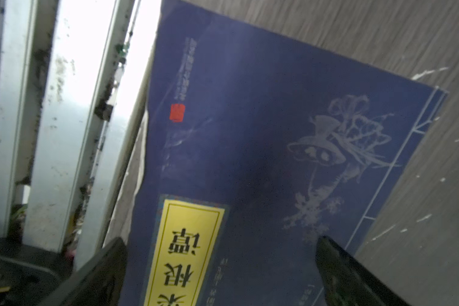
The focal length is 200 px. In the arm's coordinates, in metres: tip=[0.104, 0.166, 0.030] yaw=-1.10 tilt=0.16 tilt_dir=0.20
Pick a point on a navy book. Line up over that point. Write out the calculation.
Navy book: pixel (285, 131)
Spot straight below the gripper: (218, 229)
Error right in the image: about 0.030 m
Error up in the image: about 0.048 m
Image right, in the arm's axes = (cos(yaw), sin(yaw)) = (cos(-1.10), sin(-1.10)) = (0.454, -0.891)
Image up, in the arm's axes = (-sin(yaw), cos(yaw)) = (0.891, 0.454)
Move = error right * image right + error up * image up = 0.030 * (0.454, -0.891) + 0.048 * (0.891, 0.454) = (0.056, -0.005) m
Target = tip + move = (0.104, 0.166) + (0.056, -0.005) = (0.160, 0.161) m
Length of the move = sqrt(0.056^2 + (-0.005)^2) = 0.056 m
Lined up already (within 0.02 m)? 0.056 >= 0.02, so no
